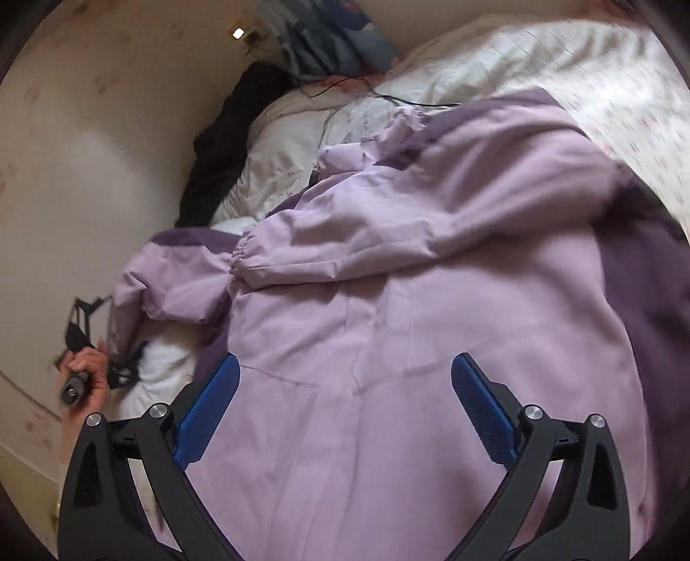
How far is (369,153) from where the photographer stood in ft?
0.996

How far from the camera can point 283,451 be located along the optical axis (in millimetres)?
147

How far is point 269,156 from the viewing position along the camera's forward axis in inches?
21.14

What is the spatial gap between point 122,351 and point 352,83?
79.7 centimetres

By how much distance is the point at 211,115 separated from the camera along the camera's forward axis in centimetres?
83.6

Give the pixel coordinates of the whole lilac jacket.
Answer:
[410, 311]

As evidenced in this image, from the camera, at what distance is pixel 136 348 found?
33.3cm

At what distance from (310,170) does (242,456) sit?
18.94 inches

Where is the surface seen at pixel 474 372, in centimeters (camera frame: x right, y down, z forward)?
(4.8, 3.4, 8.7)

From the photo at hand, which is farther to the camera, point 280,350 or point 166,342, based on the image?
point 166,342

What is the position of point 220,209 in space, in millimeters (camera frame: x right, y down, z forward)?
(-313, -183, 606)

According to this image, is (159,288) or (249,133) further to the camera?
(249,133)

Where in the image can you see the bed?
[582,65]

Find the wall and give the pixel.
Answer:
[86, 151]

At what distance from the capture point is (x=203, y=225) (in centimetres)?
60.4

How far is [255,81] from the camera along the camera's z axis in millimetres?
641

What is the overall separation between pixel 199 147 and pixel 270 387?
663 mm

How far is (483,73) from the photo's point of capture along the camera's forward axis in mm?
287

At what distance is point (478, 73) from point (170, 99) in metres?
1.045

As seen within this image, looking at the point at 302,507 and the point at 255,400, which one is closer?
the point at 302,507
